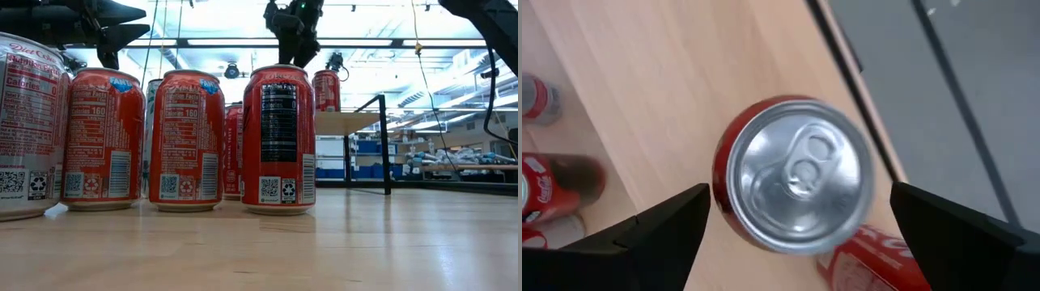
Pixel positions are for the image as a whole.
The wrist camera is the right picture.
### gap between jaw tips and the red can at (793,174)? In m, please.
0.010 meters.

